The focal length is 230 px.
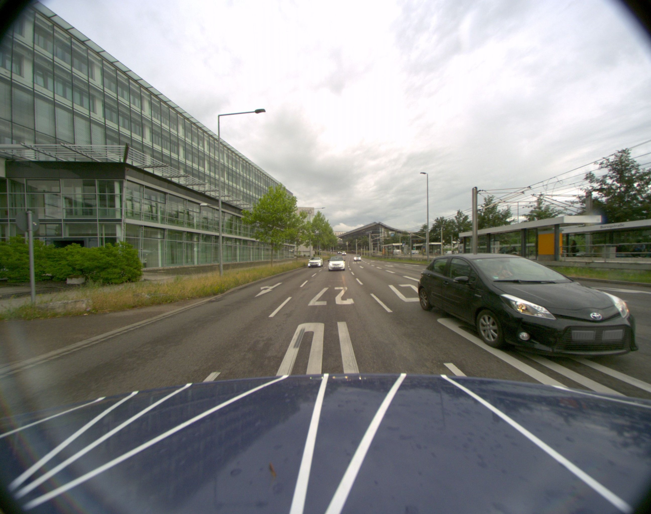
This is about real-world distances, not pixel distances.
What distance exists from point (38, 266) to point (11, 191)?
40.4 feet

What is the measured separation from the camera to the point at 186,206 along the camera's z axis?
1007 inches

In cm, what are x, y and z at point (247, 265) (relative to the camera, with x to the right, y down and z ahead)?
(-1123, 85, 3222)

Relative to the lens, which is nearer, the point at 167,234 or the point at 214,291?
the point at 214,291

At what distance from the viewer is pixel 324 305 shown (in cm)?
790

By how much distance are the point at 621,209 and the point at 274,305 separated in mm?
47157

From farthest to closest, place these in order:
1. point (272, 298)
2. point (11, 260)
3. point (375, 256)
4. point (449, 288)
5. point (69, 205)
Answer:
point (375, 256)
point (69, 205)
point (11, 260)
point (272, 298)
point (449, 288)

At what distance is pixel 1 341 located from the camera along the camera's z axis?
16.1 ft

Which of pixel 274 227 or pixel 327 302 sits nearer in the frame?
pixel 327 302

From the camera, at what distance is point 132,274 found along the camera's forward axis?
13957 millimetres

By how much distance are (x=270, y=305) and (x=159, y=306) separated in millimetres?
3848

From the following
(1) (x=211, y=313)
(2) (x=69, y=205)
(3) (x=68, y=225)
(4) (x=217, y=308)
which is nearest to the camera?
(1) (x=211, y=313)

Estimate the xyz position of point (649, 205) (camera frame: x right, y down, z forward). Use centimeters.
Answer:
(3970, -664, 2811)

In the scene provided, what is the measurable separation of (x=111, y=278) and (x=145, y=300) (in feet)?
24.4

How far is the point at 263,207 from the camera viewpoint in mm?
23061

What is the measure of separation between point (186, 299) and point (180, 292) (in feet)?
1.22

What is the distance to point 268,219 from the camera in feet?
90.1

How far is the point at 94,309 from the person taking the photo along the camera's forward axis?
22.7 ft

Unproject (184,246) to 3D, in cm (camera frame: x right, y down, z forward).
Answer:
(-1590, -146, 2553)

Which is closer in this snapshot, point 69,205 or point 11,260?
point 11,260

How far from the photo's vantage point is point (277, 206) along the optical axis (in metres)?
22.9

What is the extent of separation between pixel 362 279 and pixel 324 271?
8904 millimetres

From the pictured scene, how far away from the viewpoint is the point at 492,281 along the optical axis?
5213 millimetres
